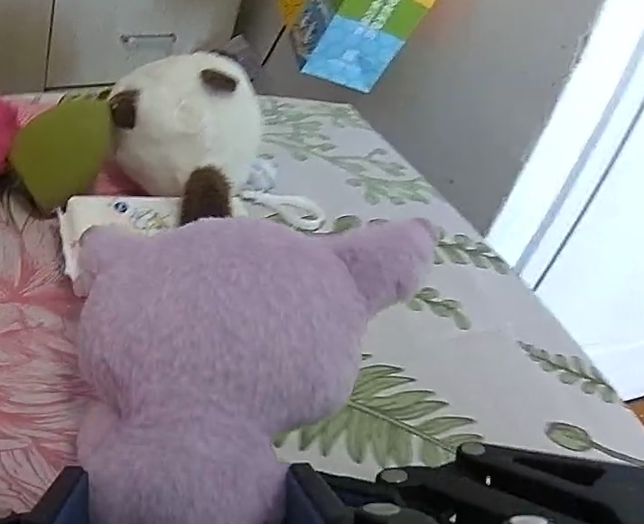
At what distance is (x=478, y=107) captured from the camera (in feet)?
2.53

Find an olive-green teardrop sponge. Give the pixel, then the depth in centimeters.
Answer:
[62,149], 27.0 centimeters

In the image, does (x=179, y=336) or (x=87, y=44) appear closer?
(x=179, y=336)

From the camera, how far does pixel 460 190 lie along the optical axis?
81.1cm

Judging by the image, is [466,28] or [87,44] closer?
[466,28]

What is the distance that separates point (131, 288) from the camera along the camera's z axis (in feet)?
0.54

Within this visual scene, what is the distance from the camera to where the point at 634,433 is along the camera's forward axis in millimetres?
321

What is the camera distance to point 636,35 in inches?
25.82

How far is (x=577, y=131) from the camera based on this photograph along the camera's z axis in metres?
0.72

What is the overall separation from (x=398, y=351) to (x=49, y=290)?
15.1 centimetres

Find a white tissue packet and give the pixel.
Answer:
(112, 217)

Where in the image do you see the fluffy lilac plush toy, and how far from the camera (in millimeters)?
(220,348), 152 millimeters

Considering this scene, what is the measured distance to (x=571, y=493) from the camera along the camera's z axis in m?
0.16

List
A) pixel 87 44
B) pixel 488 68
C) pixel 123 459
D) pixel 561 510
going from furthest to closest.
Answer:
pixel 87 44
pixel 488 68
pixel 561 510
pixel 123 459

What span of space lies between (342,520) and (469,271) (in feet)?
0.89

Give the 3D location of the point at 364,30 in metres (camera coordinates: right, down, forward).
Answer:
(0.060, -0.279, 0.786)

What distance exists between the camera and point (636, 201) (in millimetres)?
868

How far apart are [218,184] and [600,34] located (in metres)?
0.54

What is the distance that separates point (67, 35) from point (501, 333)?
35.99 inches

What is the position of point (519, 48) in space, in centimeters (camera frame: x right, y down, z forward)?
(22.8, -23.8, 70.9)
